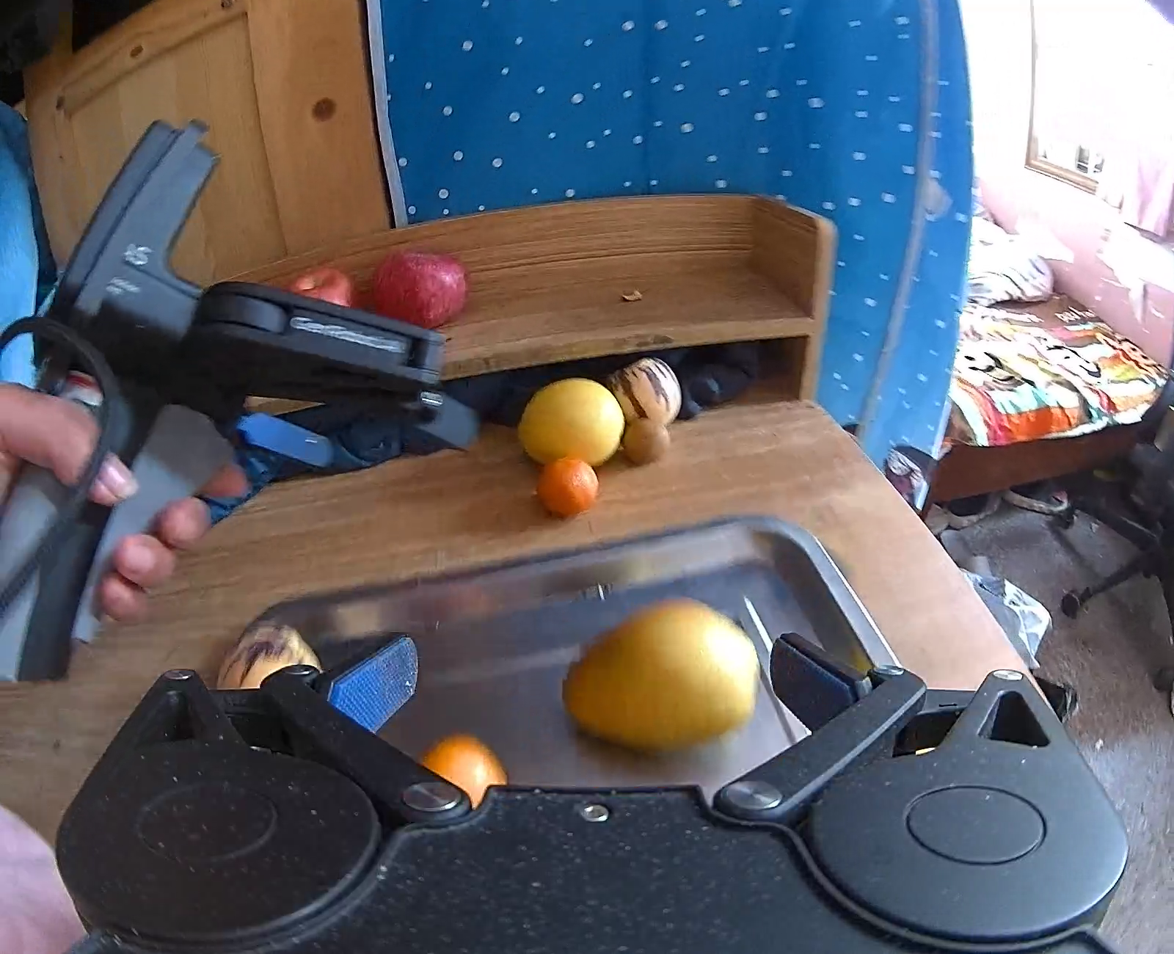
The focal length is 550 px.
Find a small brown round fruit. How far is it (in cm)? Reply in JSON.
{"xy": [646, 442], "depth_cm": 33.6}
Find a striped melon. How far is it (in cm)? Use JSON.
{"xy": [646, 389], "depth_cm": 34.1}
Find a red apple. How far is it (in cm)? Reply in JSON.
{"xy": [422, 289], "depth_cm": 33.1}
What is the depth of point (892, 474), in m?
0.532
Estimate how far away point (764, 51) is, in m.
0.294
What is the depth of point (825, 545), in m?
0.280
